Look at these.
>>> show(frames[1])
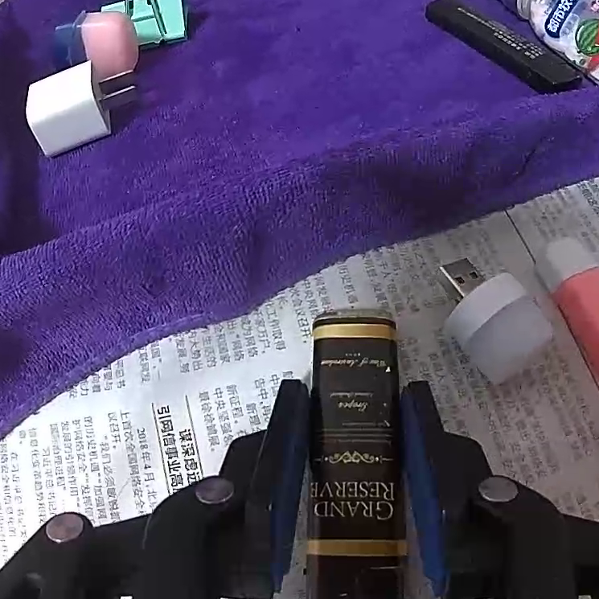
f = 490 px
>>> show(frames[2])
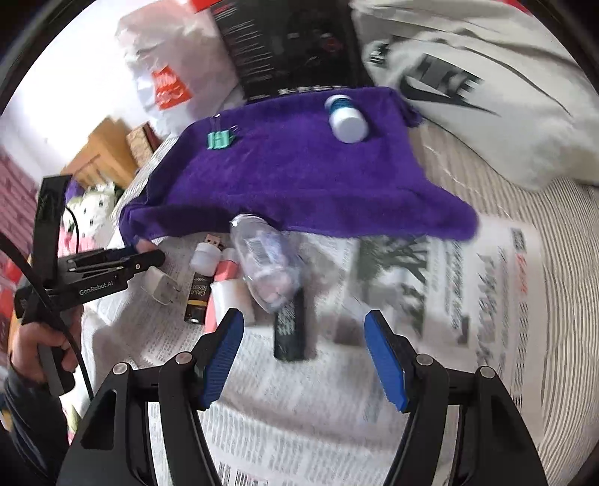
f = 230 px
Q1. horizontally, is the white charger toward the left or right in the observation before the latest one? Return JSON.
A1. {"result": "right"}

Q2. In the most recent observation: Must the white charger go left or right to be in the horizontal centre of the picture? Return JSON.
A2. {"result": "right"}

